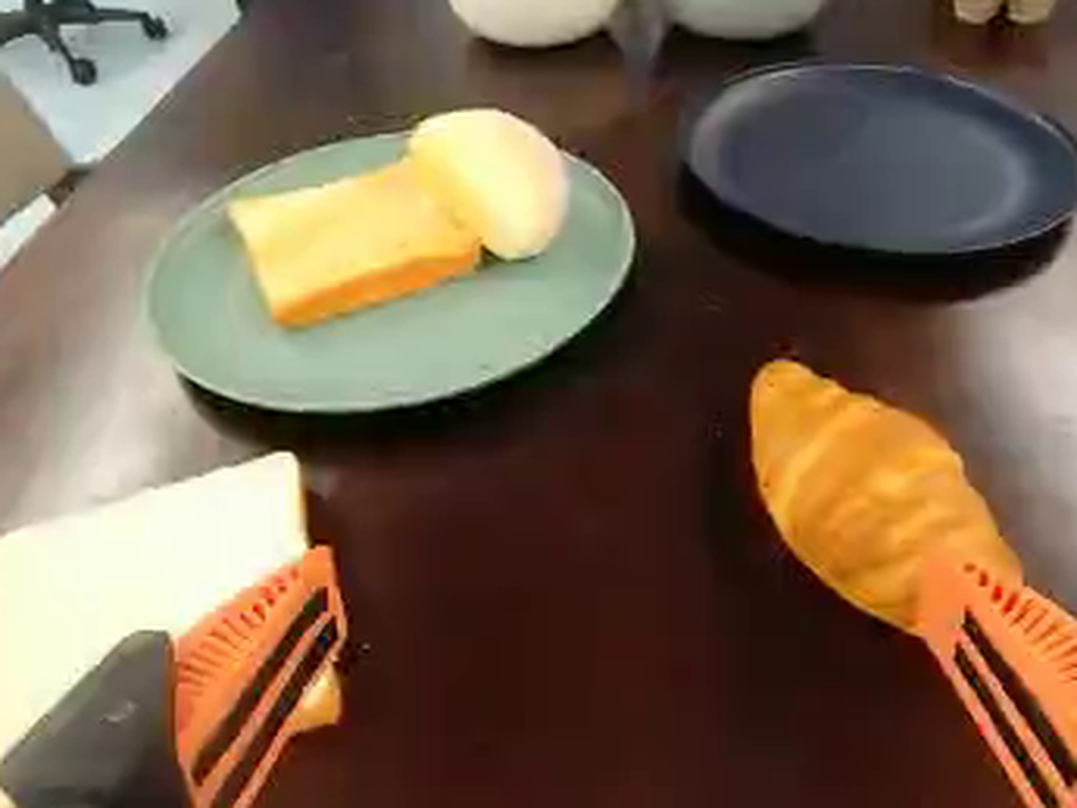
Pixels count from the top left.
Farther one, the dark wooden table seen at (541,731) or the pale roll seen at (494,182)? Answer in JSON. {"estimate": "pale roll"}
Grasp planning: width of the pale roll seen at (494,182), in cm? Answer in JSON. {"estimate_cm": 6.4}
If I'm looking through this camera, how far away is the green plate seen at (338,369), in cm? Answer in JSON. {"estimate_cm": 35.5}
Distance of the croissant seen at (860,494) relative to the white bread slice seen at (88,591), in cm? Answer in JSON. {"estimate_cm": 27.2}
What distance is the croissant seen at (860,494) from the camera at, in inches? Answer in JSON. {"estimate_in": 10.2}
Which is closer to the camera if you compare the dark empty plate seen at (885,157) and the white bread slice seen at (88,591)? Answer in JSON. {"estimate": "white bread slice"}
